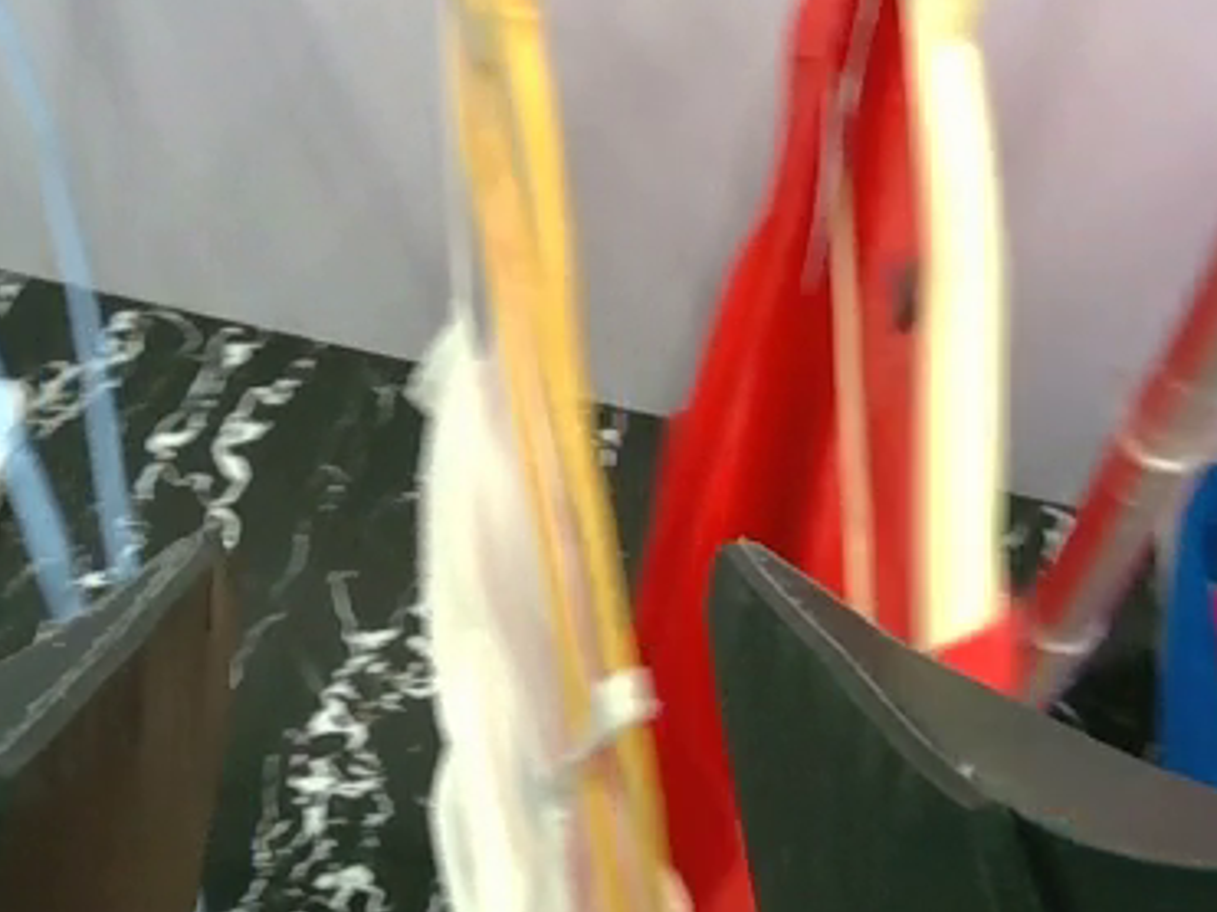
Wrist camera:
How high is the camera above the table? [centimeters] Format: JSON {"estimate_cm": 63.4}
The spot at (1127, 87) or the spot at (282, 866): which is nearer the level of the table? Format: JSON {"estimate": "spot at (282, 866)"}
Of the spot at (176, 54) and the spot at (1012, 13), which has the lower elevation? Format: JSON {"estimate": "spot at (176, 54)"}
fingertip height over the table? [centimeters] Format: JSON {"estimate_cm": 50.3}
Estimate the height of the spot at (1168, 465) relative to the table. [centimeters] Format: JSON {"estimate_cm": 35.5}
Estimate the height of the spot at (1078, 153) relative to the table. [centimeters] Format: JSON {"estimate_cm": 25.4}
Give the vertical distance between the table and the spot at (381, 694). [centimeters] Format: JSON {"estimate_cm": 0.0}
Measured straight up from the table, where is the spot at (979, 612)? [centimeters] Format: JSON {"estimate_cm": 45.7}
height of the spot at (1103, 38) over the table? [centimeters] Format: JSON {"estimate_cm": 31.5}
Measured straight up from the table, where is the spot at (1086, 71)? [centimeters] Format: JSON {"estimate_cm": 29.8}
